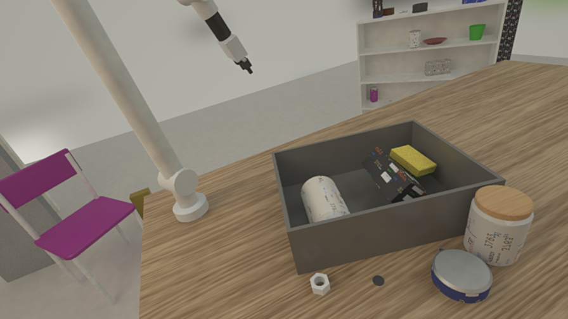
Question: Let me check the distance from pixel x=560, y=89 to the can at pixel x=461, y=276. (in mm) Just the number.
Answer: 993

Question: Let me check the distance from the nut at pixel x=322, y=288 to pixel x=147, y=282. (in mm) Just the number.
Answer: 382

Question: Let me check the distance from the sponge at pixel x=413, y=161 to the coin at pixel x=378, y=280. (in mm) Just the number.
Answer: 297

Question: Let me check the distance from pixel x=355, y=275 to pixel x=381, y=39. (in mm) Just the number.
Answer: 2130

